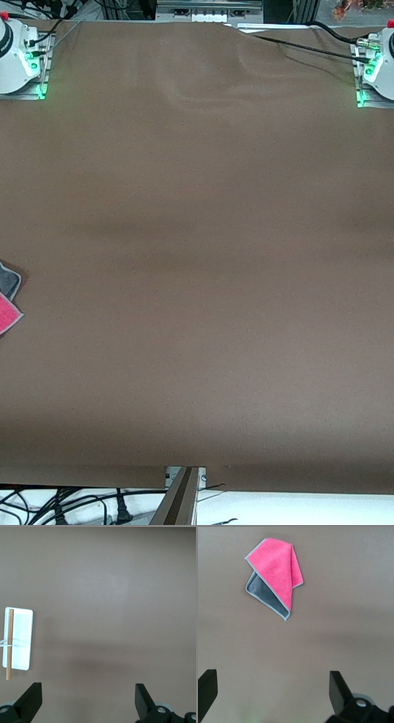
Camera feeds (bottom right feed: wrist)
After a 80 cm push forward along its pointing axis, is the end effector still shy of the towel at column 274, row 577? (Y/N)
N
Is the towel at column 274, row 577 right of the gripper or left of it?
Left, that's it.
